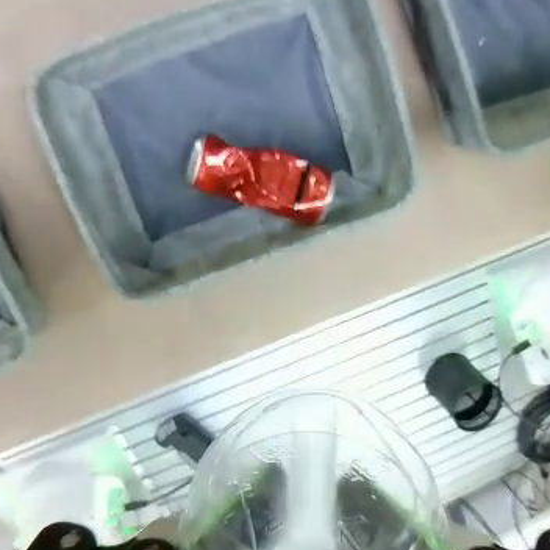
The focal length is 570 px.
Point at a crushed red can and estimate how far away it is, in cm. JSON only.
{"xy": [277, 182], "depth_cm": 47.9}
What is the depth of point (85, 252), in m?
0.529
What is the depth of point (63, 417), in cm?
59.8
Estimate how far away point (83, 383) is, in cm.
59.0
